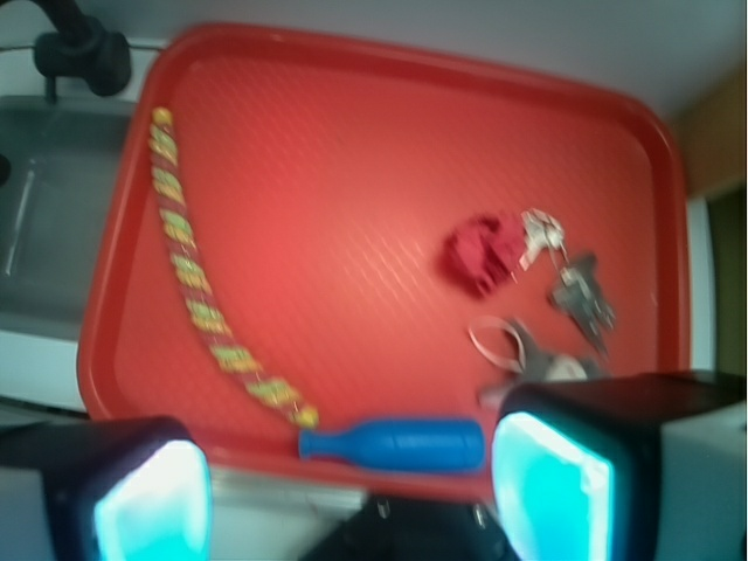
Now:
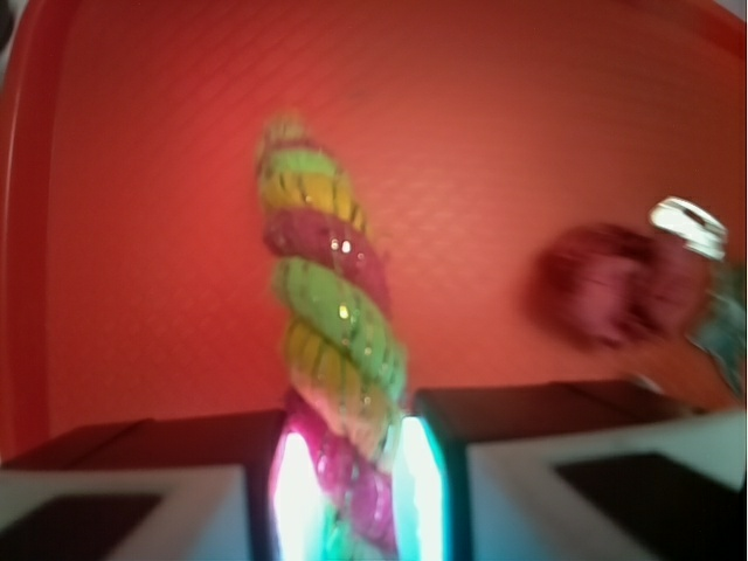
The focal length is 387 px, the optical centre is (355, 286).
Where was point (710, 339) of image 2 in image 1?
[567, 303]
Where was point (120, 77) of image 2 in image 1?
[209, 121]
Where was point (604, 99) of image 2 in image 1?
[489, 155]
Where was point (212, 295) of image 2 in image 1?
[247, 249]
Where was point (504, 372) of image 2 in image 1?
[426, 312]
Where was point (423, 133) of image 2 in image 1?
[381, 167]
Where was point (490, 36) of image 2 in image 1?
[422, 118]
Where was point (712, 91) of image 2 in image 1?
[564, 151]
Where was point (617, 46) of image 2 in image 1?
[499, 125]
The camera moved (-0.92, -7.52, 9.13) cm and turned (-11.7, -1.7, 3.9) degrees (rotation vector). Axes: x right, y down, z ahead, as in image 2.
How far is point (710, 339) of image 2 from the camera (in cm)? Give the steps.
Same point in image 1: (567, 303)
Lens distortion: too large to triangulate
Estimated depth ≈ 16.0 cm
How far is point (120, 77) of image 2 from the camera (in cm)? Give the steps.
Same point in image 1: (209, 121)
Lens distortion: too large to triangulate
Estimated depth ≈ 14.6 cm
